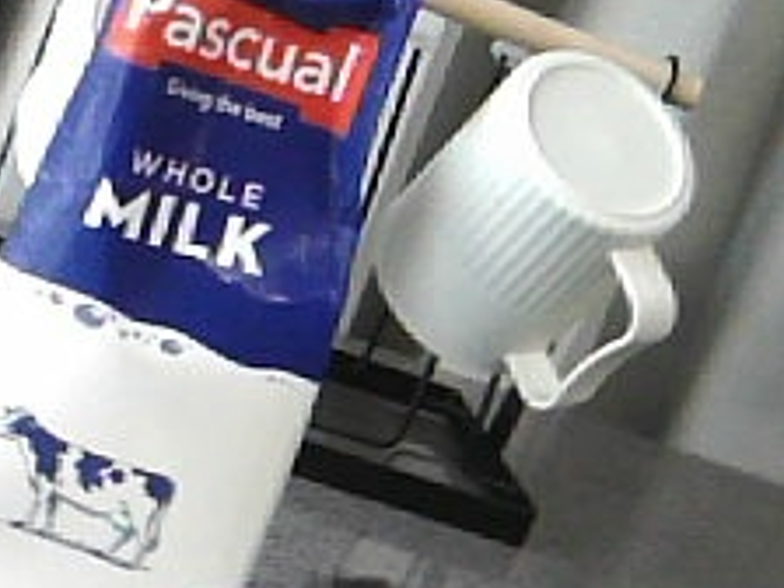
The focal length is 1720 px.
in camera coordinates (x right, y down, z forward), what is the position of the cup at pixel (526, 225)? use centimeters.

(6.8, -1.7, 56.6)

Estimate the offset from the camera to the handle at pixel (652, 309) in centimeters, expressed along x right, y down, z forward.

(10.8, 1.1, 55.9)

